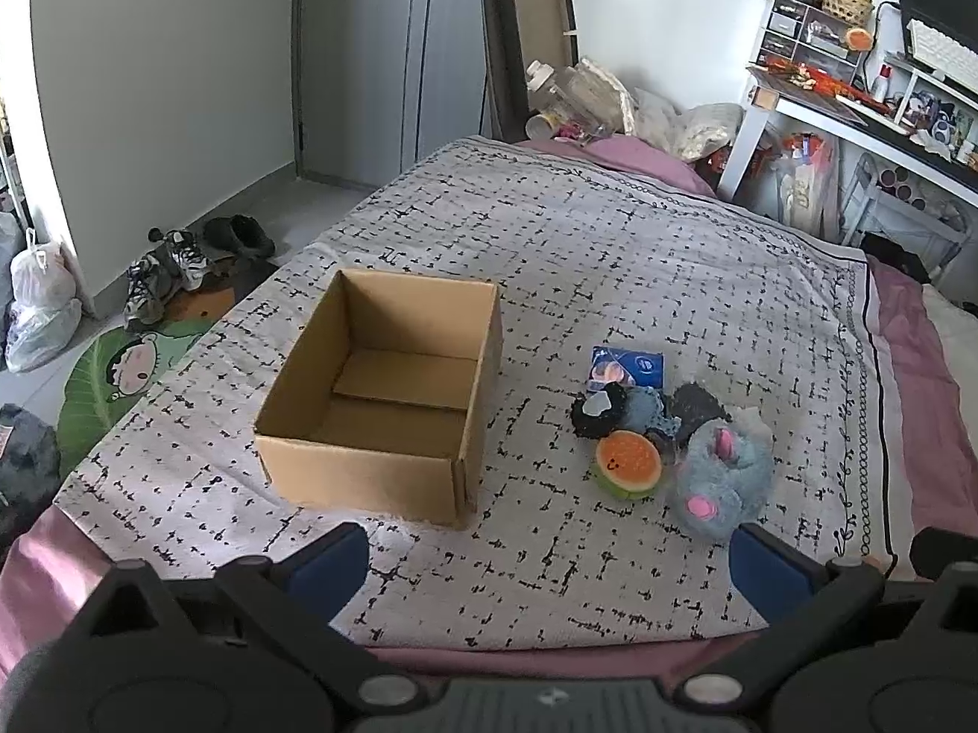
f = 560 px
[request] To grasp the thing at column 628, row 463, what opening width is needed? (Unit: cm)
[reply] About 5.8 cm.
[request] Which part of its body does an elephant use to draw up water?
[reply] Its trunk
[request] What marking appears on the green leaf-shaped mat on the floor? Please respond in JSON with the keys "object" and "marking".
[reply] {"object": "green leaf-shaped mat", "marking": "cartoon face"}
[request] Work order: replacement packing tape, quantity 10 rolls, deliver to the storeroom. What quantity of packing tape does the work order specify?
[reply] 10 rolls
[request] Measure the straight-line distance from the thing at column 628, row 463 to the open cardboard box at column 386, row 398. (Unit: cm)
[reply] About 22.3 cm, straight-line.
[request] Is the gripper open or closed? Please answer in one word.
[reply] Open
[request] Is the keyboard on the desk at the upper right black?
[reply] No, it is white.
